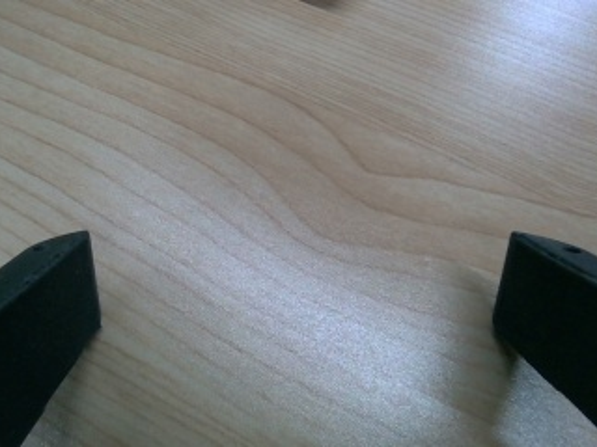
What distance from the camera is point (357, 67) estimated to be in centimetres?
13.6

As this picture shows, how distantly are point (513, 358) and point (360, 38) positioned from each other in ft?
0.359

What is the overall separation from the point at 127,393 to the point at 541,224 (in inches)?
4.53

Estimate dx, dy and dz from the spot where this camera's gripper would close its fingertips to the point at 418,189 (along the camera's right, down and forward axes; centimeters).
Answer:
(3.6, -1.6, 0.5)

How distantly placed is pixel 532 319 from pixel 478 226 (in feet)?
0.127

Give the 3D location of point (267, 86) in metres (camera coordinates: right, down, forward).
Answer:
(-0.010, -0.044, 0.130)

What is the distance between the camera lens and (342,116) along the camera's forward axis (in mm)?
127

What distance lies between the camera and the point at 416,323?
10.2cm

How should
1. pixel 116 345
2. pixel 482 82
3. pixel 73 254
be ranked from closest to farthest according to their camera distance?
1. pixel 73 254
2. pixel 116 345
3. pixel 482 82

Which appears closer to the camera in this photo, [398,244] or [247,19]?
[398,244]

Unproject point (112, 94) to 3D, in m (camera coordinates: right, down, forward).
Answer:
(-0.059, -0.042, 0.124)

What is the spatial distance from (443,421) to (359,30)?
0.124m

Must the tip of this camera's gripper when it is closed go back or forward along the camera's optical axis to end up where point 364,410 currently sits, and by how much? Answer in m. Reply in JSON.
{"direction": "back", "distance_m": 0.020}

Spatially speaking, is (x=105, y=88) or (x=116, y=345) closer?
(x=116, y=345)

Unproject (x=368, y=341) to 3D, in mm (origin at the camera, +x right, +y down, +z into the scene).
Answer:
(16, 28, 99)

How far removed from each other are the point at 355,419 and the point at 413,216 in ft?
0.177

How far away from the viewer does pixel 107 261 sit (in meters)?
0.101

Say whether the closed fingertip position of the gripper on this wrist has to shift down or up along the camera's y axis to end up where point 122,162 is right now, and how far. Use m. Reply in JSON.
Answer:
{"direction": "up", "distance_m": 0.024}

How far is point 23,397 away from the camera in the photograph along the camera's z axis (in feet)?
0.192

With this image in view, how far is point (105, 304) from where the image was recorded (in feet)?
0.317

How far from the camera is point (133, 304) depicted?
9.7cm

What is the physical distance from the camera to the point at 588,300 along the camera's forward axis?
69 millimetres

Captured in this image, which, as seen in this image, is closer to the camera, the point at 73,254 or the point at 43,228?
the point at 73,254

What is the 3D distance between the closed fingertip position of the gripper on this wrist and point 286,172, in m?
0.021

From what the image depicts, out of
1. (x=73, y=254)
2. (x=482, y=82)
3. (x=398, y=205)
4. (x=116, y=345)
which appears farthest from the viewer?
(x=482, y=82)

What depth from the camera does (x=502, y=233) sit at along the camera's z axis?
11.4 centimetres

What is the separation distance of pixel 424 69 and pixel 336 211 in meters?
0.062
